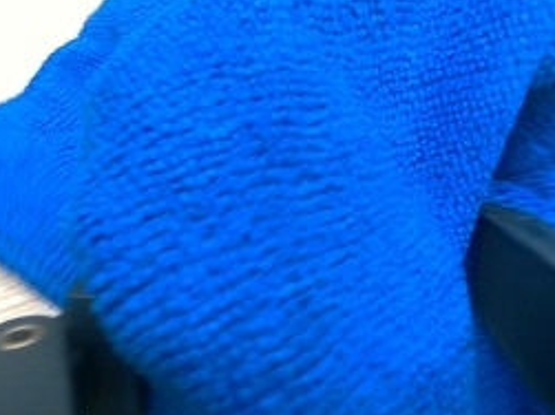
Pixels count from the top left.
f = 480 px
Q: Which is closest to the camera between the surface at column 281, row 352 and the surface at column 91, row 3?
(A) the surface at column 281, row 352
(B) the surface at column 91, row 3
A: A
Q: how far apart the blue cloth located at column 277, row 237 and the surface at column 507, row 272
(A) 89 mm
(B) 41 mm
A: B
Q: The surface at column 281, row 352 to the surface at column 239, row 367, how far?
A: 6 mm.
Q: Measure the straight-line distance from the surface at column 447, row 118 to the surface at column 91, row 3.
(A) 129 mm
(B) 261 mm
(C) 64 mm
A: A
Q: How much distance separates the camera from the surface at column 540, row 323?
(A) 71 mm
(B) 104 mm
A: A
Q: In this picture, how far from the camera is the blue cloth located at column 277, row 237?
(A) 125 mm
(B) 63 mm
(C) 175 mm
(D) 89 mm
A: B
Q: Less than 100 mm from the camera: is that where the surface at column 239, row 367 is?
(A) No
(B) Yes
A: B
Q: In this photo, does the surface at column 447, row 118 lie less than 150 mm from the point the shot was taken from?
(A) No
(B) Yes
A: B
